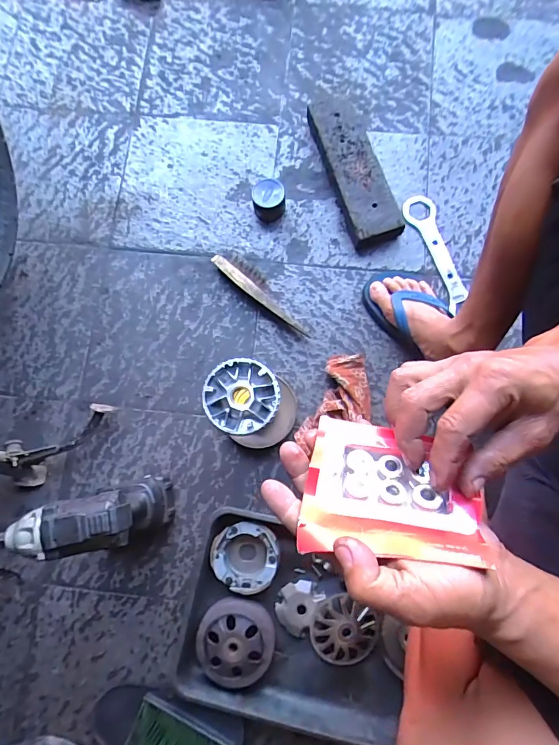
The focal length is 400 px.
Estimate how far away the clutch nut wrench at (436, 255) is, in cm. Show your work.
Opposite edges: (410, 197), (456, 313)
Physical span parallel to the image plane ≈ 23.1 cm
Span in the image = √((456 − 410)² + (313 − 197)²) = 125 px
Depth = focal length × physical span / span in the image = 400 × 23.1 / 125 = 73.9 cm
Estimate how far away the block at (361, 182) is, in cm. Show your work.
Opposite edges: (326, 95), (383, 243)
Physical span parallel to the image plane ≈ 30.0 cm
Span in the image = √((383 − 326)² + (243 − 95)²) = 159 px
Depth = focal length × physical span / span in the image = 400 × 30.0 / 159 = 75.5 cm
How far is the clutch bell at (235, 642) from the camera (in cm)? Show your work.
Opposite edges: (234, 596), (234, 689)
Physical span parallel to the image plane ≈ 14.2 cm
Span in the image = 689 − 596 = 93 px
Depth = focal length × physical span / span in the image = 400 × 14.2 / 93 = 61.1 cm
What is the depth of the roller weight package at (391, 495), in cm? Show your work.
Opposite edges: (301, 502), (484, 502)
Physical span parallel to the image plane ≈ 13.1 cm
Span in the image = 484 − 301 = 183 px
Depth = focal length × physical span / span in the image = 400 × 13.1 / 183 = 28.6 cm
